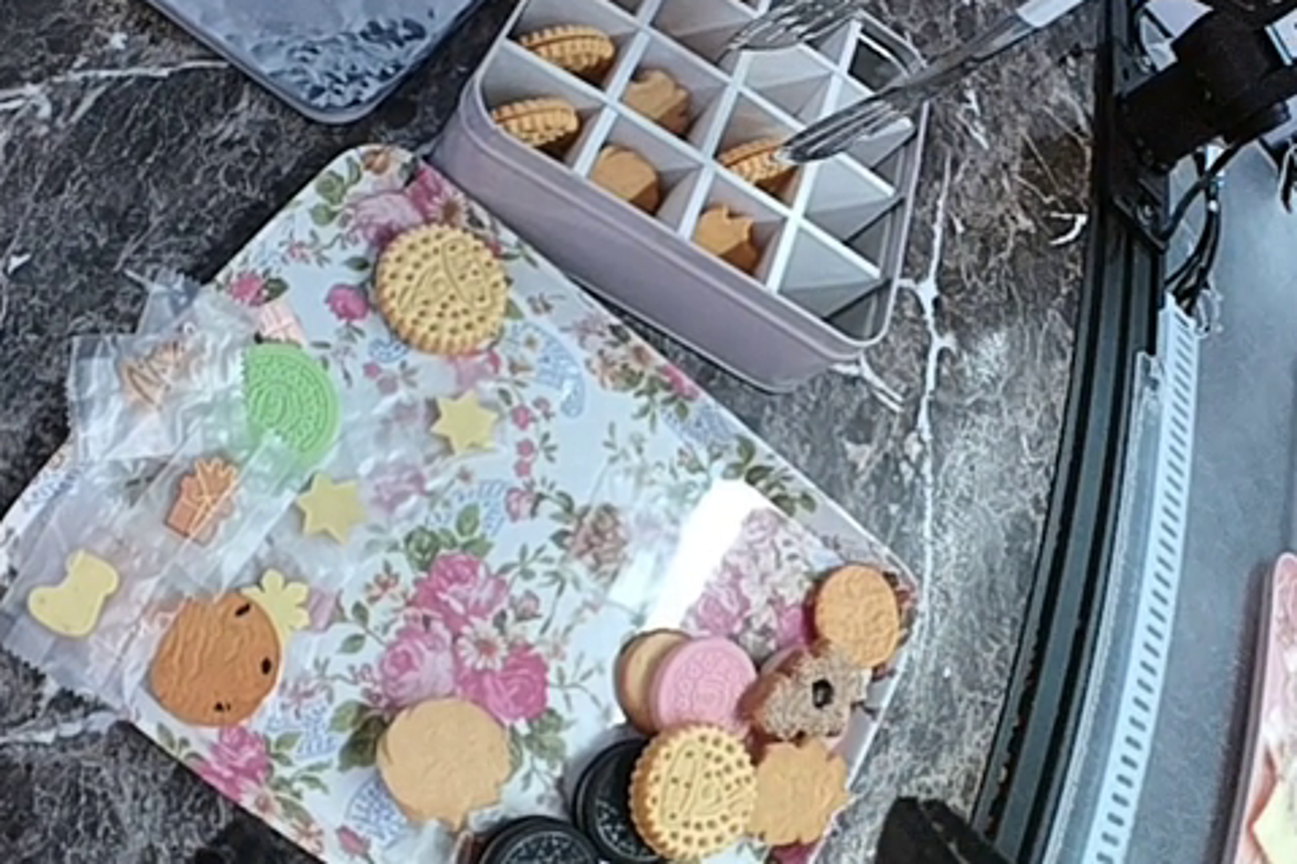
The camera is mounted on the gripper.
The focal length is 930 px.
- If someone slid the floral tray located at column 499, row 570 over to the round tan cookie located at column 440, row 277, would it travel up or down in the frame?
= up
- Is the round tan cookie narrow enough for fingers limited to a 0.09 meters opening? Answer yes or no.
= yes
